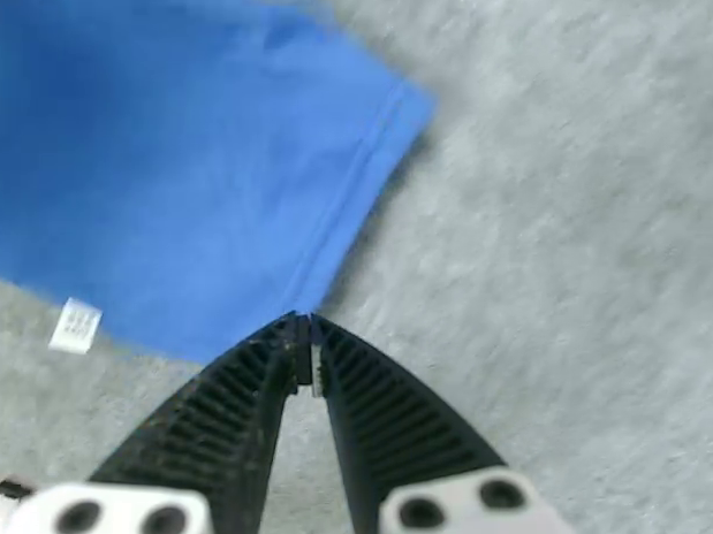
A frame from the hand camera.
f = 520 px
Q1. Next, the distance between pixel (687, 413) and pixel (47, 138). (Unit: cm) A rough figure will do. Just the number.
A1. 34

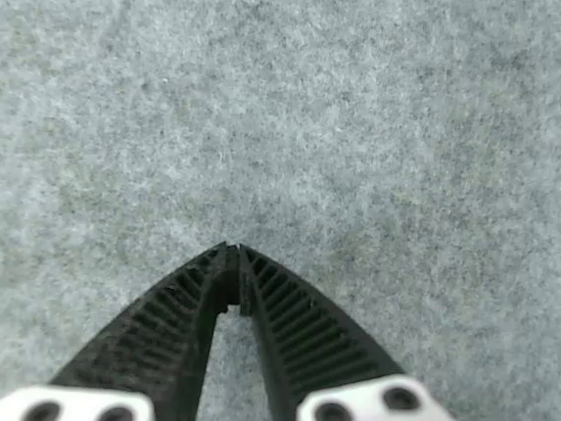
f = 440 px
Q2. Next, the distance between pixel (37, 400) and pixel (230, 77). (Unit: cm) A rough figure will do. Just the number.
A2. 10

